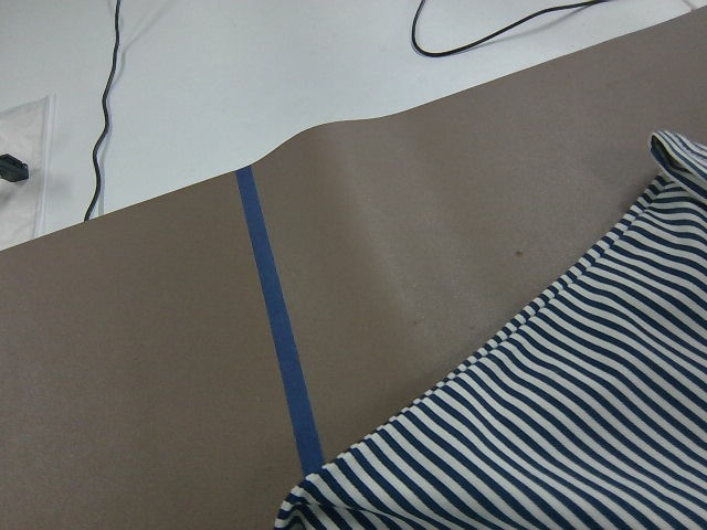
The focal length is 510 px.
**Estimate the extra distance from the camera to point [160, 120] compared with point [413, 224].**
~24.1 cm

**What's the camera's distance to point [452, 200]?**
~27.4 cm

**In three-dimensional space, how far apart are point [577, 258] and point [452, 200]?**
~6.9 cm

